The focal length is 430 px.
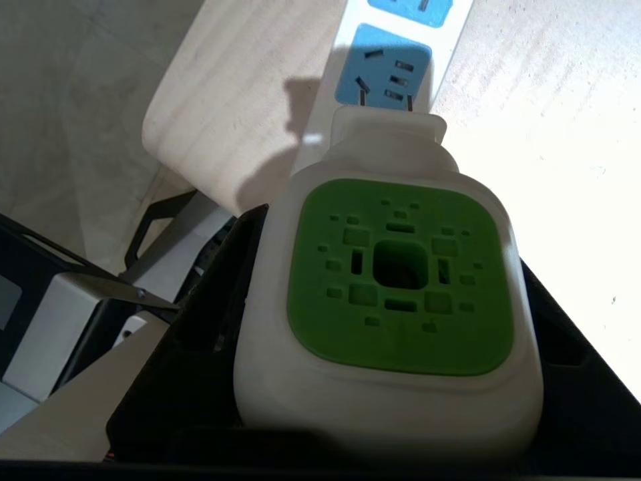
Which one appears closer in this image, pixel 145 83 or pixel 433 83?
pixel 433 83

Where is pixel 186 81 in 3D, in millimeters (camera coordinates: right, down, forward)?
(-73, -86, 235)

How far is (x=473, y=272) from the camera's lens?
0.075 m

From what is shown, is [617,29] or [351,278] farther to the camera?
[617,29]

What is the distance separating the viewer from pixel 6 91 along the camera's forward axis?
113.7 centimetres

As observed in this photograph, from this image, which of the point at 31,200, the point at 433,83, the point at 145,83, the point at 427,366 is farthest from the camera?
the point at 31,200

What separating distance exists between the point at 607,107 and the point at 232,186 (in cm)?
19.5

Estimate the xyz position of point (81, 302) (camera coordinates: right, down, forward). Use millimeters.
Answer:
(-243, 63, 437)

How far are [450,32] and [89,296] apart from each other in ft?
1.351

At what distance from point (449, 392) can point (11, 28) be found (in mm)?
1417

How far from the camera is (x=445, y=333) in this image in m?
0.069

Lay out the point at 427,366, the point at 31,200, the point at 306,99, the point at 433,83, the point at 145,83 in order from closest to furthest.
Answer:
the point at 427,366
the point at 433,83
the point at 306,99
the point at 145,83
the point at 31,200

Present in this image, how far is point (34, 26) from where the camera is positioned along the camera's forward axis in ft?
3.521

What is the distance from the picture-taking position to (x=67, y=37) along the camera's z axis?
3.477ft

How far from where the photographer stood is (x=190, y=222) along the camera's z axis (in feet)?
2.796

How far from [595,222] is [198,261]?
2.514ft

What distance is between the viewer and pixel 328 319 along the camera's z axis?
69mm

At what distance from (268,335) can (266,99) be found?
0.188 meters

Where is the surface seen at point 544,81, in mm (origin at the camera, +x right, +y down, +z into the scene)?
(107, -76, 202)

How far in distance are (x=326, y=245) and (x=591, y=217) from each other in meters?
0.191

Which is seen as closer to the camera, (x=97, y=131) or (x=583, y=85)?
(x=583, y=85)

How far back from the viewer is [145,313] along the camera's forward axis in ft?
1.482

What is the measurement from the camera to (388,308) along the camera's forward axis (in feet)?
0.236
